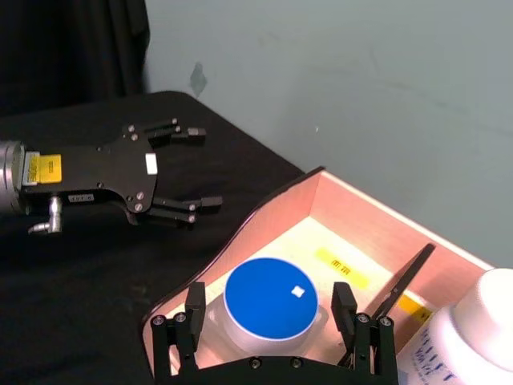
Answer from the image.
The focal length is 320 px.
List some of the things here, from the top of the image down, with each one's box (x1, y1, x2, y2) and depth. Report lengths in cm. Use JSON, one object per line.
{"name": "black curtain", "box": [0, 0, 149, 116], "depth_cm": 80.6}
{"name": "pink open box", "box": [143, 169, 492, 368], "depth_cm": 30.9}
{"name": "white bottle", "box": [397, 269, 513, 385], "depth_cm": 13.3}

